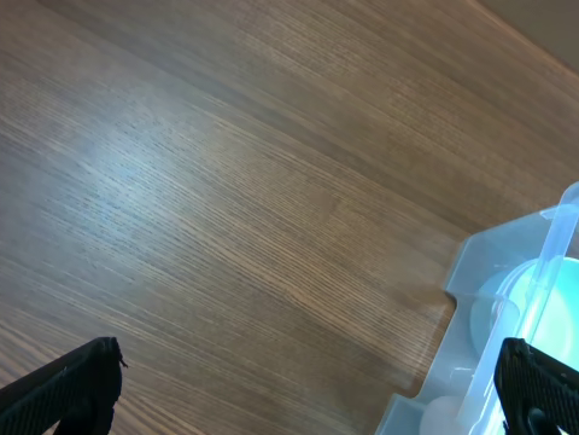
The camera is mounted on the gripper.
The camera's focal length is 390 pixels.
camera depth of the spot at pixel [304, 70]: 37 centimeters
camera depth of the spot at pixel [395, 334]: 34 centimeters
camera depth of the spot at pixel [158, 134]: 34 centimeters
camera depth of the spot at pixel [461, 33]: 41 centimeters
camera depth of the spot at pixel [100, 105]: 34 centimeters
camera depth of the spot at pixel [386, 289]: 35 centimeters
